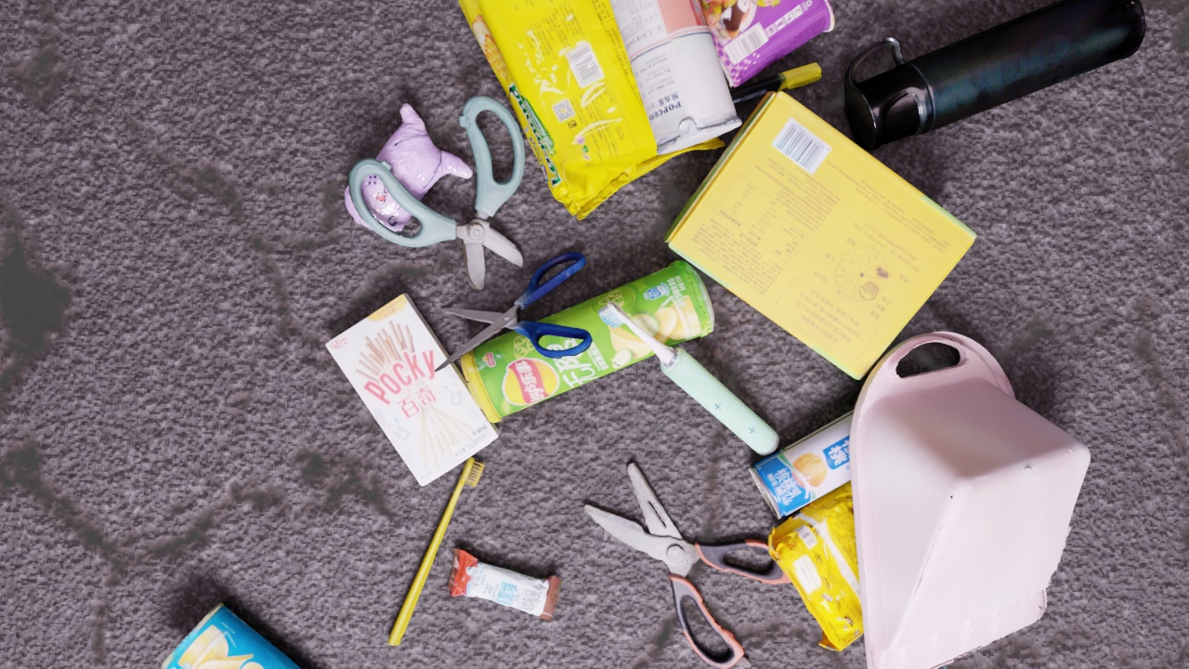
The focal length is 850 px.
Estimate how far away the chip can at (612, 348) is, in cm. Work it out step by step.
Edge pixels: (469, 391), (707, 292)
True size parallel to the image plane ≈ 22.7 cm
Size in pixels = √((707 - 469)² + (391 - 292)²) = 258 px
Distance = focal length · true size / size in pixels = 850 · 22.7 / 258 = 74.8 cm
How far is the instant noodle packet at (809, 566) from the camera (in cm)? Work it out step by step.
Edge pixels: (828, 493), (841, 651)
True size parallel to the image plane ≈ 14.5 cm
Size in pixels = √((841 - 828)² + (651 - 493)²) = 159 px
Distance = focal length · true size / size in pixels = 850 · 14.5 / 159 = 77.5 cm
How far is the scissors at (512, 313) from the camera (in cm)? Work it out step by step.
Edge pixels: (441, 363), (589, 347)
True size parallel to the image plane ≈ 12.9 cm
Size in pixels = √((589 - 441)² + (363 - 347)²) = 149 px
Distance = focal length · true size / size in pixels = 850 · 12.9 / 149 = 73.6 cm
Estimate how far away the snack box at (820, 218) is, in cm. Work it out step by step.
Edge pixels: (715, 163), (918, 311)
True size parallel to the image plane ≈ 21.7 cm
Size in pixels = √((918 - 715)² + (311 - 163)²) = 251 px
Distance = focal length · true size / size in pixels = 850 · 21.7 / 251 = 73.5 cm
